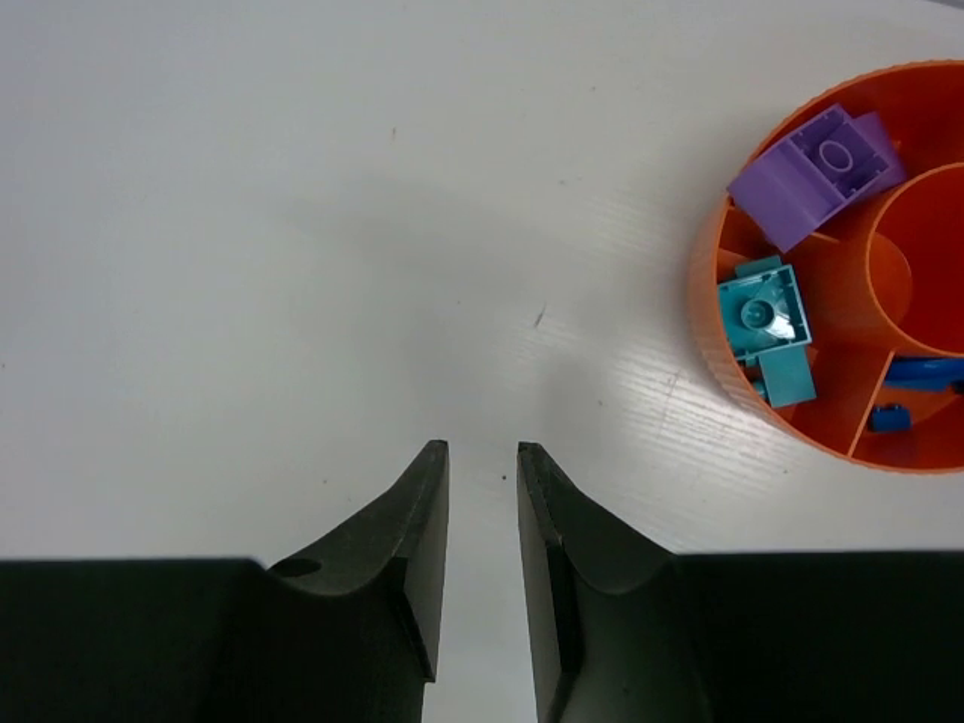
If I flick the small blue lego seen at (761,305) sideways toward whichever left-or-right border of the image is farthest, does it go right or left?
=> left
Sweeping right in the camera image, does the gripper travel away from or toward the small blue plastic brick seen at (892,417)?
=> toward
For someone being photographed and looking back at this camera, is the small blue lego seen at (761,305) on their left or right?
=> left
